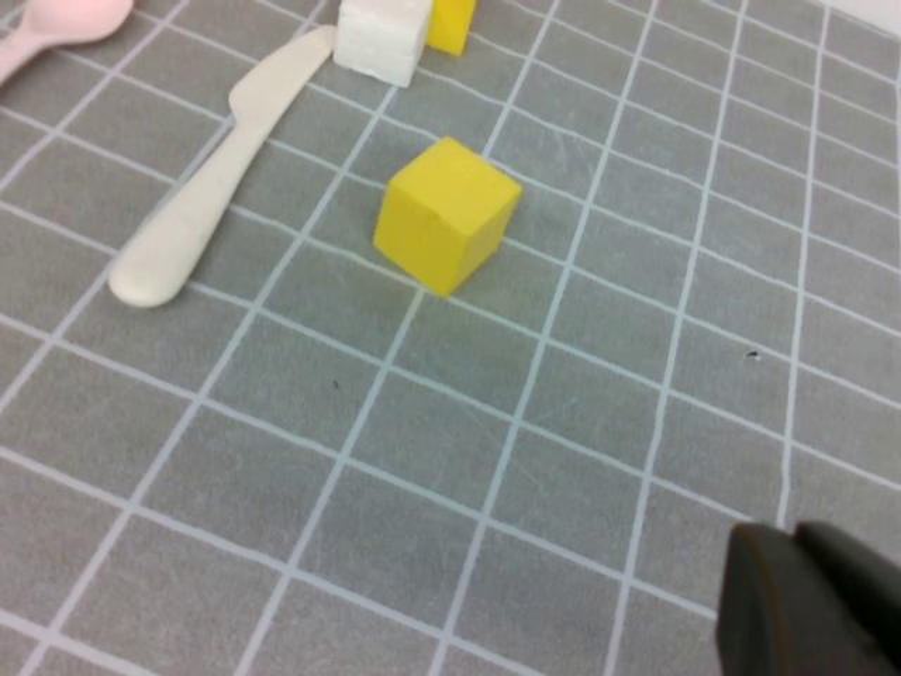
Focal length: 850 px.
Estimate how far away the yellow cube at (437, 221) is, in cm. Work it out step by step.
Real size ≈ 4.9 cm
Edge pixels: (403, 270), (483, 159)
Size in the image = √((483 − 403)² + (270 − 159)²) = 137 px
Depth = focal length × real size ÷ size in the image = 850 × 4.9 ÷ 137 = 30.4 cm
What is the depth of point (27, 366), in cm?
26.0
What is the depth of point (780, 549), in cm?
10.5
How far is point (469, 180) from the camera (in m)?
0.30
